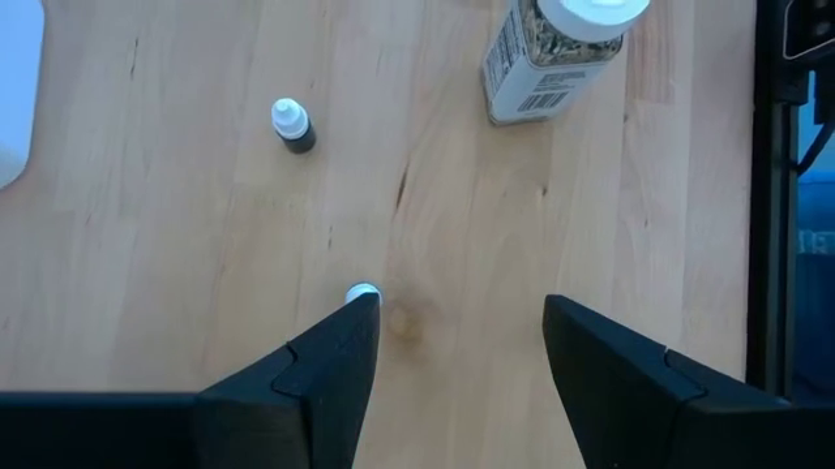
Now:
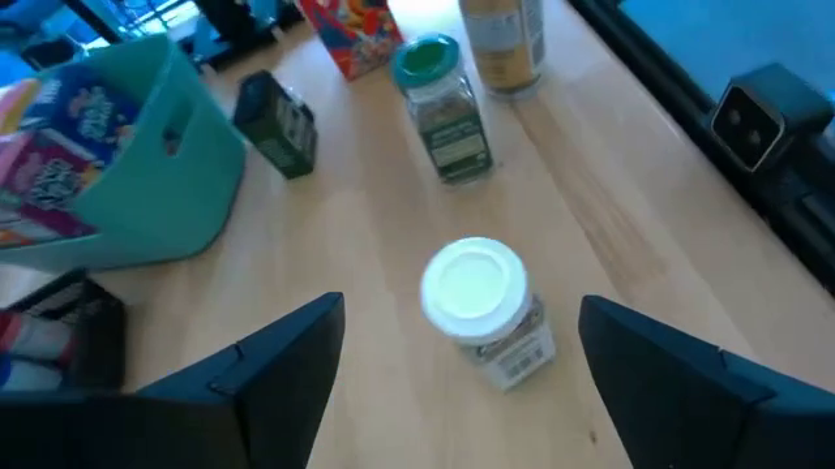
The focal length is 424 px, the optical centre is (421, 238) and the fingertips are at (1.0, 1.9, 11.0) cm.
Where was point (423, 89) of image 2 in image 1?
out of view
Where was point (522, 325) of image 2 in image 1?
[597, 48]
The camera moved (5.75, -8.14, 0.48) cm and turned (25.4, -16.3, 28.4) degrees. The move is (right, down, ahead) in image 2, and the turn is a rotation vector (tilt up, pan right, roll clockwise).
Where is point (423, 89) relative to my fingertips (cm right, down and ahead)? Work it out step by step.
Match in image 1: out of view, so can't triangulate
Depth ~ 25.3 cm
Right of the camera = (x - centre x) * depth / focal length = (423 - 421) * 25.3 / 424 = 0.1 cm
Down from the camera = (y - centre y) * depth / focal length = (89 - 238) * 25.3 / 424 = -8.9 cm
Offset = (right, down, depth) - fingertips = (0.1, -8.9, 25.3) - (1.0, 1.9, 11.0) = (-0.9, -10.8, 14.3) cm
Between the fingers? no
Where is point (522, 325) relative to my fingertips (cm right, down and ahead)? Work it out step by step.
Match in image 1: (597, 48)
Lens distortion: small
Corrected for the turn = (597, 48) rotated by (-25.4, 16.3, -28.4) degrees = (646, 143)
Shift in y = 143 - 325 = -182 px
Pixels from centre = 143 - 238 = -95 px
Depth = (focal length * move down - pixels from centre * move ahead) / shift = (424 * (-8.14) - (-95) * 0.48) / (-182) = (-3451.36 - (-45.6)) / (-182) = -3405.76 / (-182) = 18.7 cm
Right of the camera = (x - centre x) * depth / focal length = (522 - 421) * 18.7 / 424 = 4.5 cm
Down from the camera = (y - centre y) * depth / focal length = (325 - 238) * 18.7 / 424 = 3.8 cm
Offset = (right, down, depth) - fingertips = (4.5, 3.8, 18.7) - (1.0, 1.9, 11.0) = (3.5, 1.9, 7.7) cm
Between the fingers? no
